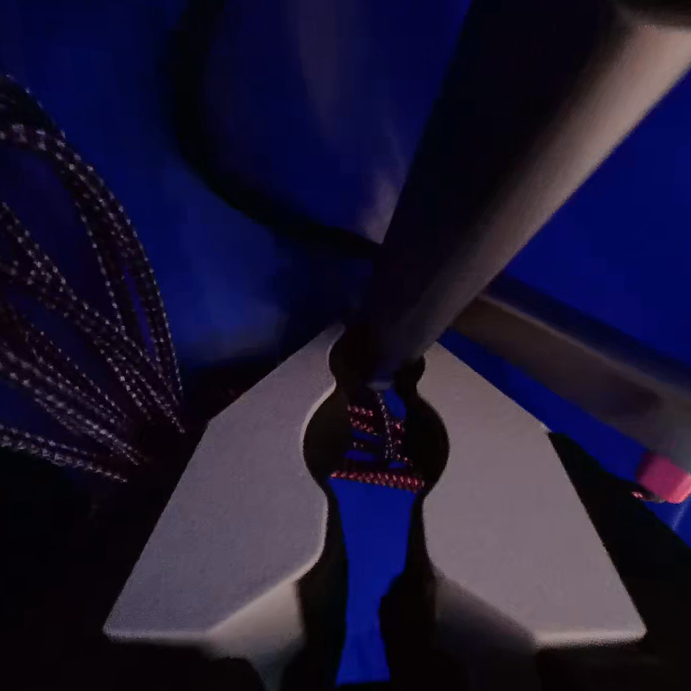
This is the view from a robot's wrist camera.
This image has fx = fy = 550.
Work out whether pixel (x=681, y=258) or pixel (x=33, y=442) is the more distant one. Reply in plain English.
Measured from the camera, the farther of pixel (x=681, y=258) and pixel (x=33, y=442) is pixel (x=33, y=442).
How far does pixel (x=33, y=442) sit from pixel (x=579, y=284)? Reply in plain English.
The 3D distance between pixel (x=579, y=284) and pixel (x=33, y=442) comes to 10.9 centimeters.
What's the distance to pixel (x=100, y=311) from the camera position? Reply in plain English.
Along the camera's viewing axis, pixel (x=100, y=311) is 11.2 centimeters out.
What's the range from the camera to pixel (x=579, y=284)? Reply in plain English.
From the lens, pixel (x=579, y=284) is about 10.5 centimeters away.
